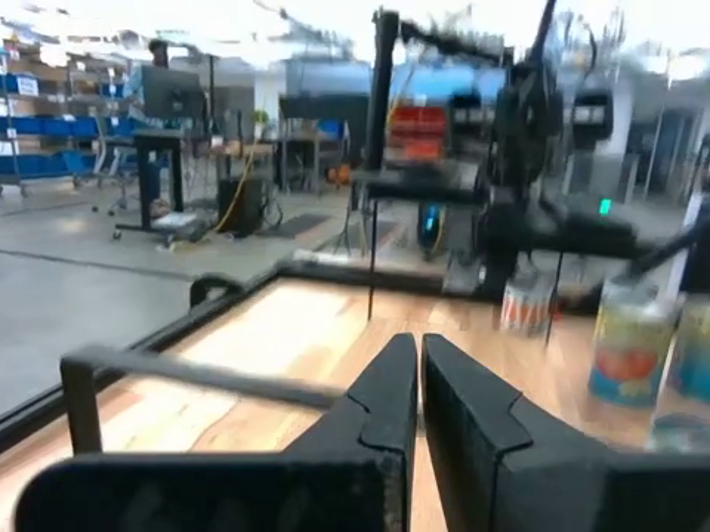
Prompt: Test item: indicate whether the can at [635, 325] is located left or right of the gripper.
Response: right

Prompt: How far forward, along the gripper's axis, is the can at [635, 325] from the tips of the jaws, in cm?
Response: 33 centimetres

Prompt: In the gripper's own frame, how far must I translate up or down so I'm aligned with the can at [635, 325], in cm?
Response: down by 16 centimetres

